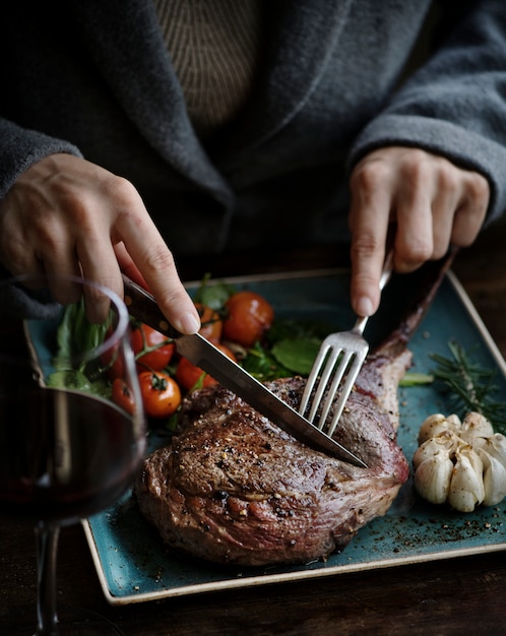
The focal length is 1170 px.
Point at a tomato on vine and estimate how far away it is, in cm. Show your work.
Pixel: (247, 318)
Edges: (237, 342), (256, 293)
Size in pixels = √((256 - 237)² + (342 - 293)²) = 53 px
True size ≈ 3.6 cm
Depth = focal length · true size / size in pixels = 1170 · 3.6 / 53 = 79.5 cm
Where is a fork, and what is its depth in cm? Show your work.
Pixel: (337, 366)
Edges: (313, 423), (392, 250)
Size in pixels = √((392 - 313)² + (423 - 250)²) = 190 px
True size ≈ 11.4 cm
Depth = focal length · true size / size in pixels = 1170 · 11.4 / 190 = 70.2 cm
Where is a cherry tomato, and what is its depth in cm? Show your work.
Pixel: (196, 373)
Edges: (178, 382), (233, 354)
Size in pixels = √((233 - 178)² + (382 - 354)²) = 62 px
True size ≈ 4.0 cm
Depth = focal length · true size / size in pixels = 1170 · 4.0 / 62 = 75.5 cm
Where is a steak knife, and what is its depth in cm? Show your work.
Pixel: (233, 376)
Edges: (123, 282), (365, 467)
Size in pixels = √((365 - 123)² + (467 - 282)²) = 305 px
True size ≈ 17.1 cm
Depth = focal length · true size / size in pixels = 1170 · 17.1 / 305 = 65.6 cm
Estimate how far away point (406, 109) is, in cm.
81.9
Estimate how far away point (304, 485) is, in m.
0.633
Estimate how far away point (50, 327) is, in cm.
77.2
